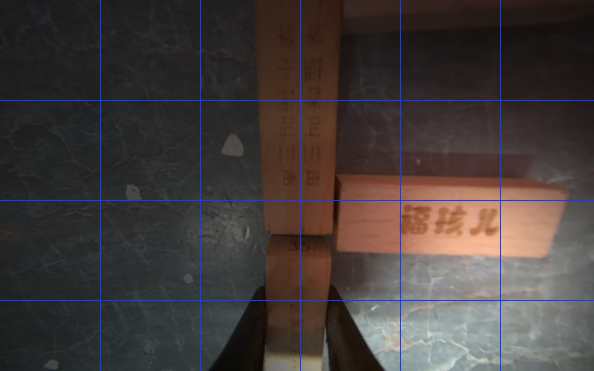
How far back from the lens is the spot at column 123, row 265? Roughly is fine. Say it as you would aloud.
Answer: ten centimetres
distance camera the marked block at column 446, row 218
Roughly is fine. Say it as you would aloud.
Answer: seven centimetres
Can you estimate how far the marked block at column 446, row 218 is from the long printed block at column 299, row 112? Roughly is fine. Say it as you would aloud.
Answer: six centimetres
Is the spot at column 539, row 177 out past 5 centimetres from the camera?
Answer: yep
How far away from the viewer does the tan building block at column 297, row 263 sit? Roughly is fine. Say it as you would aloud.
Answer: eight centimetres
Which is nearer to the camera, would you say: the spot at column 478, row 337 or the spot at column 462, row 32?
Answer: the spot at column 462, row 32
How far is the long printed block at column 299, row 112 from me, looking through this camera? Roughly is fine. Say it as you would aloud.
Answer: seven centimetres
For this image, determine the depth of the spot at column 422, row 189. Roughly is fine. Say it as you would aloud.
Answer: seven centimetres
